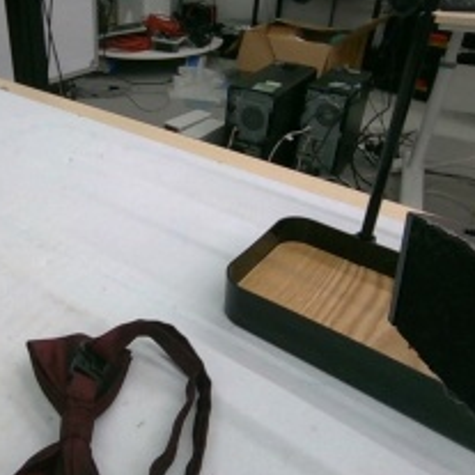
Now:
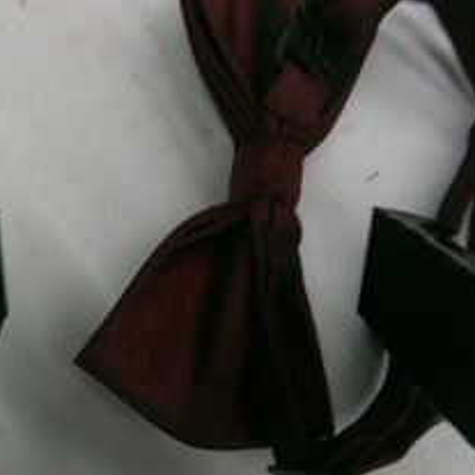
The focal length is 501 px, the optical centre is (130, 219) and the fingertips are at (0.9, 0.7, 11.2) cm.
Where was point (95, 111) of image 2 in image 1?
out of view
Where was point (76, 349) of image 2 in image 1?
out of view
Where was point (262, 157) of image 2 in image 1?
[67, 419]
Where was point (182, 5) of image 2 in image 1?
[30, 357]
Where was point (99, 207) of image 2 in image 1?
out of view
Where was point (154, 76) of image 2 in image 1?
[21, 395]
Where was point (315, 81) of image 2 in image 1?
[92, 379]
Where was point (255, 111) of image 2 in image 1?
[64, 398]
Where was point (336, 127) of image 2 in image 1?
[116, 402]
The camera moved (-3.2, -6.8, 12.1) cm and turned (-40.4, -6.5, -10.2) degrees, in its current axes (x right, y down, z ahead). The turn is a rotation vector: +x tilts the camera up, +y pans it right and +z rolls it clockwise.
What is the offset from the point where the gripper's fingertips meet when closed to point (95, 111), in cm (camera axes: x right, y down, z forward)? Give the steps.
In image 1: out of view, so can't triangulate
Estimated depth ≈ 13.8 cm
Right of the camera = (x − centre x) × depth / focal length = (95 − 130) × 13.8 / 501 = -1.0 cm
Down from the camera = (y − centre y) × depth / focal length = (111 − 219) × 13.8 / 501 = -3.0 cm
Offset = (right, down, depth) − fingertips = (-1.0, -3.0, 13.8) − (0.9, 0.7, 11.2) = (-1.9, -3.7, 2.6) cm
If I closed now, would that point be between the fingertips? no
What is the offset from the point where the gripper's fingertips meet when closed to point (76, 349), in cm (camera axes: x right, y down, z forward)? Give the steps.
In image 1: out of view, so can't triangulate
Estimated depth ≈ 11.9 cm
Right of the camera = (x − centre x) × depth / focal length = (76 − 130) × 11.9 / 501 = -1.3 cm
Down from the camera = (y − centre y) × depth / focal length = (349 − 219) × 11.9 / 501 = 3.1 cm
Offset = (right, down, depth) − fingertips = (-1.3, 3.1, 11.9) − (0.9, 0.7, 11.2) = (-2.2, 2.4, 0.7) cm
If I closed now, would that point be between the fingertips? no
